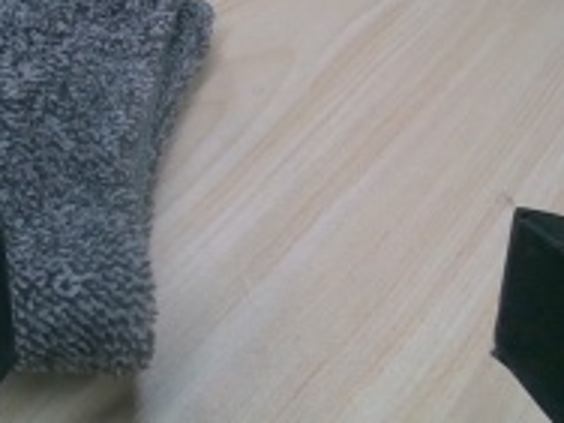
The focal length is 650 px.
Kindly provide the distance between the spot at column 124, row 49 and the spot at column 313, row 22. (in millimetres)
Roughly 100 mm
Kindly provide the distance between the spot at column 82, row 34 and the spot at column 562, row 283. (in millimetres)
Roughly 129 mm
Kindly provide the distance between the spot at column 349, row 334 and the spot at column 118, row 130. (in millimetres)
Roughly 78 mm
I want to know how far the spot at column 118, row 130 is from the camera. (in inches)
Roughly 5.8 in
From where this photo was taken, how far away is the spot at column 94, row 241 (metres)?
Roughly 0.127 m
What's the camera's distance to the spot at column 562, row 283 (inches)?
Roughly 3.4 in
